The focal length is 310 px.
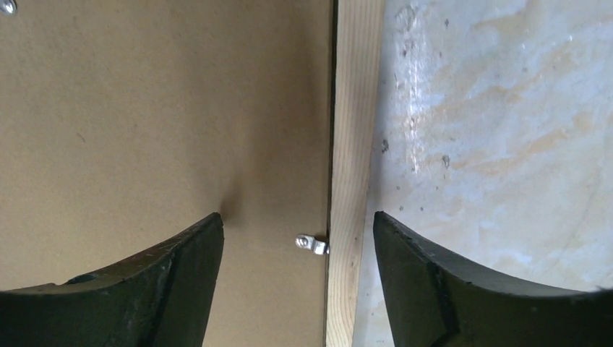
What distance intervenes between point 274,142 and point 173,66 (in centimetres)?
5.2

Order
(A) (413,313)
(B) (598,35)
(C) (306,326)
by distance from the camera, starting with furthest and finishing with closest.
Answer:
1. (C) (306,326)
2. (B) (598,35)
3. (A) (413,313)

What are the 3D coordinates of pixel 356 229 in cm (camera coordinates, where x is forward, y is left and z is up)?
(15.8, -2.5, -2.7)

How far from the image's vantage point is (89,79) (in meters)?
0.130

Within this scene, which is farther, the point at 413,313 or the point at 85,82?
the point at 85,82

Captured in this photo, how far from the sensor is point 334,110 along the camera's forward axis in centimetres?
13.4

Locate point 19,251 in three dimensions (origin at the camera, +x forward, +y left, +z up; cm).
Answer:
(16.9, 15.7, -4.1)

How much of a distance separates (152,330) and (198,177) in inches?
3.24

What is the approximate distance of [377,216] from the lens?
14.5 centimetres

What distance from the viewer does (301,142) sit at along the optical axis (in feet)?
0.462

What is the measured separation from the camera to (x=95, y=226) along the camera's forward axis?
16.2cm

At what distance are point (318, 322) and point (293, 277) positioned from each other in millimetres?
39

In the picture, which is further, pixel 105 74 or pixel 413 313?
pixel 105 74

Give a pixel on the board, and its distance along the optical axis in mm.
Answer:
(166, 108), 135 mm

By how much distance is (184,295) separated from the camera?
0.323 ft

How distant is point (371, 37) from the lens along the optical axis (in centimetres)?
12.0

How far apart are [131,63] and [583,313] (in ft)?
0.502

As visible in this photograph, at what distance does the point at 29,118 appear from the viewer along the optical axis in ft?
0.450
